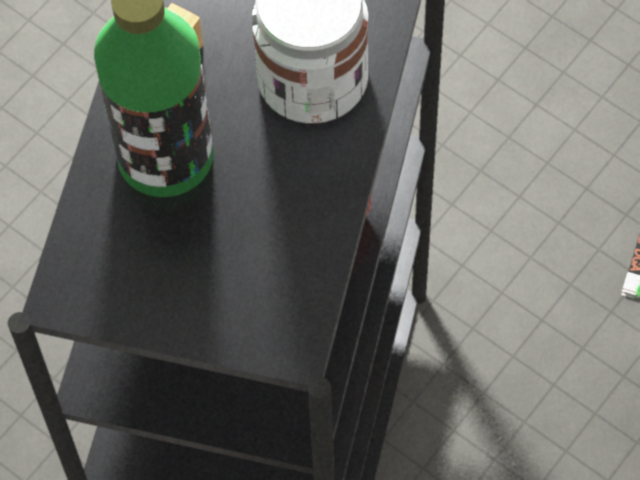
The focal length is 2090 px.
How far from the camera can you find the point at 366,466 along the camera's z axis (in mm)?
1924

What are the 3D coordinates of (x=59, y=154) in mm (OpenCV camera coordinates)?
(-260, -85, 2086)

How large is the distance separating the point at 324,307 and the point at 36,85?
87.6 centimetres

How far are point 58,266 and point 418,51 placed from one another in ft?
1.241

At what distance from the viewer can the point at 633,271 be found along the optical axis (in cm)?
200.6

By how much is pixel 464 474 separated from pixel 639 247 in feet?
0.939

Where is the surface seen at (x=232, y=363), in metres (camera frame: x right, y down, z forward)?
(-0.055, 0.077, 1.304)

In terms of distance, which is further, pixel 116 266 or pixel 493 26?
pixel 493 26

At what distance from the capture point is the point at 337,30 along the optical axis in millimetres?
1297

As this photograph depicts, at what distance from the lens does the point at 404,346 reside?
1.976 meters

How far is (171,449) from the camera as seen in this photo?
1607mm

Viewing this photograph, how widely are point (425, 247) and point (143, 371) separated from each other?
19.17 inches

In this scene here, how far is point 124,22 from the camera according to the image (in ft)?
3.929

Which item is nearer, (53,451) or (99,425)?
(99,425)

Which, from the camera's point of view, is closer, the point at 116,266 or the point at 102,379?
the point at 116,266

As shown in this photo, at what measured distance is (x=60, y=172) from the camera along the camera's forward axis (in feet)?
6.813

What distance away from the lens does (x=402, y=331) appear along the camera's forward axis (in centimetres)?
198.2

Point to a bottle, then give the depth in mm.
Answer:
(154, 97), 1240 mm
